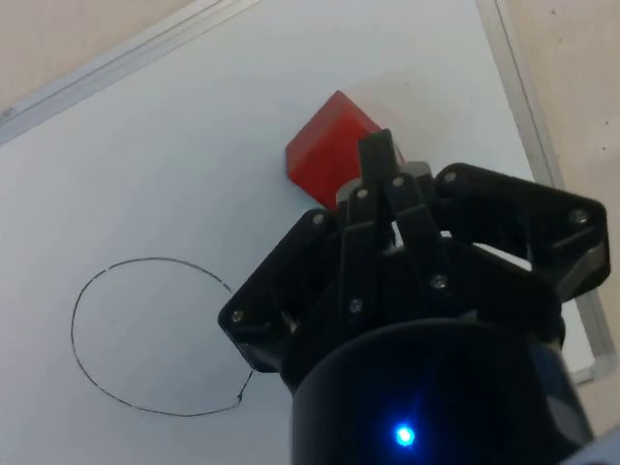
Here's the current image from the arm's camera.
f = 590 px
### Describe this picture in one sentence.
A black robot gripper with a glowing blue light is over a white board that has a red block on it and a rough circle drawn in dark ink.

### Pick the farther one: point 116,297 or point 446,92. Answer in JSON.
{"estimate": "point 116,297"}

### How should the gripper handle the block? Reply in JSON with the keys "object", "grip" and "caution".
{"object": "red block", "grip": "open the fingers, line them up with two opposite flat sides, then close gently", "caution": "avoid pushing the block away or scraping the board while closing"}

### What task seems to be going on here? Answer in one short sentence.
The robot seems to be picking up or moving the red block, perhaps to put it in the drawn circle.

### Quick one: point 4,330 nearer the lens than point 356,110? Answer in JSON.
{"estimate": false}

### Which is nearer to us in this shot, point 503,21 or the hand-drawn circle seen at 155,336? Answer in JSON.
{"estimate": "point 503,21"}

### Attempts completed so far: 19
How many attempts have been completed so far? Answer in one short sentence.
19 attempts have been completed so far.

### From the camera, how far is the red cube seen at 327,151 in centimeters? Answer in JSON.
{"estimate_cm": 32.1}

